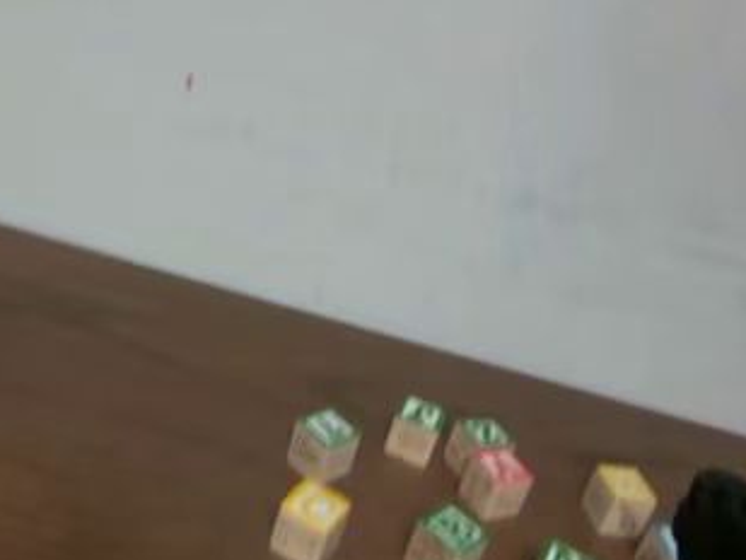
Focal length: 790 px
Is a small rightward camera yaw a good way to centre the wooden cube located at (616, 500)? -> Yes.
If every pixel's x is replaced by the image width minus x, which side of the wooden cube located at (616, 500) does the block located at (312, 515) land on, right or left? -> Right.
